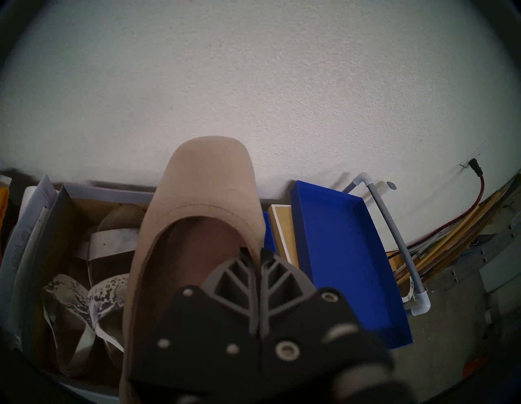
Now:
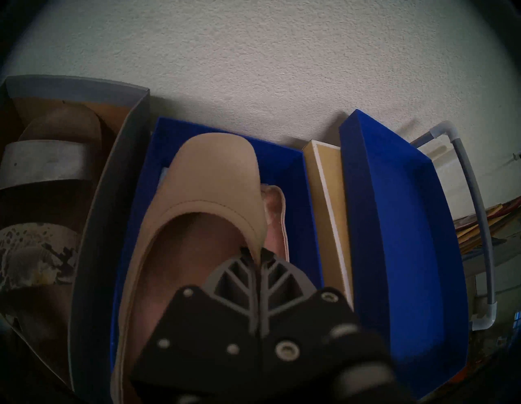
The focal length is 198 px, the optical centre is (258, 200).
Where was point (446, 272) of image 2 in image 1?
[383, 276]
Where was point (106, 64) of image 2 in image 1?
[138, 174]
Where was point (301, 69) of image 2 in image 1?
[258, 165]
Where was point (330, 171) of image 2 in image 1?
[284, 222]
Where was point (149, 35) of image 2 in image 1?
[167, 159]
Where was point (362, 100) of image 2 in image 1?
[302, 172]
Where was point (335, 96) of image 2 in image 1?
[283, 173]
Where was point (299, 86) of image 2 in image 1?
[259, 173]
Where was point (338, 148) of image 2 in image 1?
[289, 206]
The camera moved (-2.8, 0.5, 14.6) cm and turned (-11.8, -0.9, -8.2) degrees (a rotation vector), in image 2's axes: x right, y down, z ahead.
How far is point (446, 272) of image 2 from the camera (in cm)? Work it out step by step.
In image 1: (383, 276)
Lens distortion: too large to triangulate
Depth ≈ 21.3 cm
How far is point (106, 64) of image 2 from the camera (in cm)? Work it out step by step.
In image 1: (138, 174)
Lens distortion: too large to triangulate
Depth ≈ 18.0 cm
